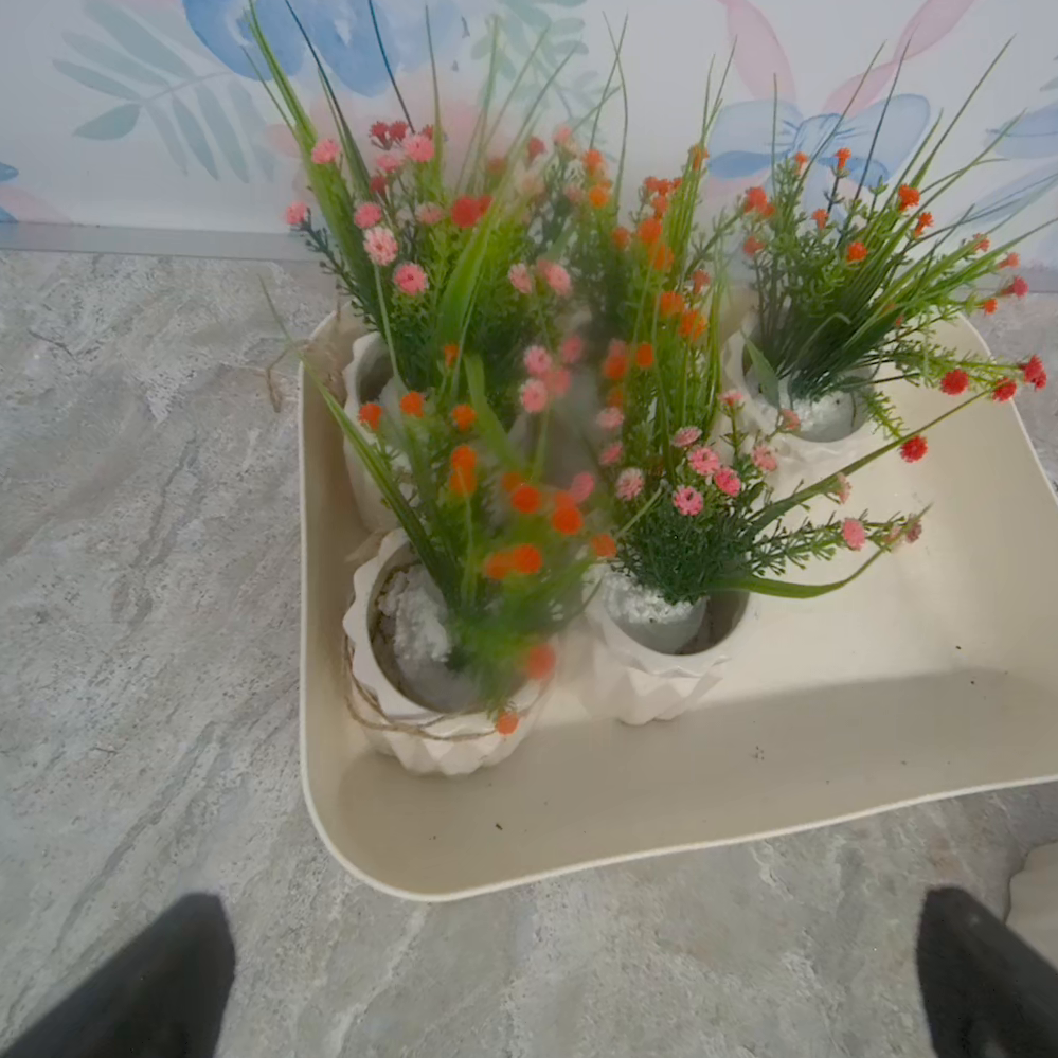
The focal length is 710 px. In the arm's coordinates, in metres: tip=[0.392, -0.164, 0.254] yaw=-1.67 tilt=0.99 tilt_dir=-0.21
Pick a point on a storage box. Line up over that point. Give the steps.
Storage box: pixel (894, 739)
Where the gripper would land: (483, 934)
Error right in the picture ~ 0.206 m
Error up in the picture ~ 0.082 m
Picture right, in the arm's axes = (cos(yaw), sin(yaw)) = (cos(-1.67), sin(-1.67)) = (-0.099, -0.995)
Picture up, in the arm's axes = (-sin(yaw), cos(yaw)) = (0.995, -0.099)
Move = error right * picture right + error up * picture up = 0.206 * (-0.099, -0.995) + 0.082 * (0.995, -0.099) = (0.061, -0.213) m
Target = tip + move = (0.392, -0.164) + (0.061, -0.213) = (0.453, -0.377) m
Length of the move = sqrt(0.061**2 + (-0.213)**2) = 0.222 m
Lined up before moving (within 0.02 m)? 0.222 >= 0.02, so no
